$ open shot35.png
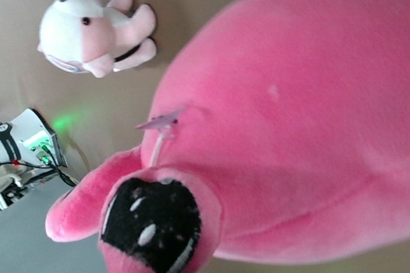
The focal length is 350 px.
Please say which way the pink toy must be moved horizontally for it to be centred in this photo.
Right
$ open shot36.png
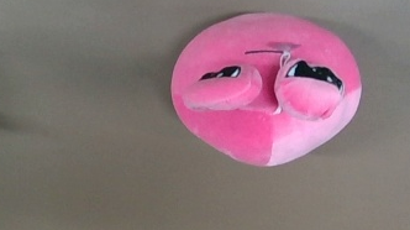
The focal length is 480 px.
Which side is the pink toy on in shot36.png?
Right
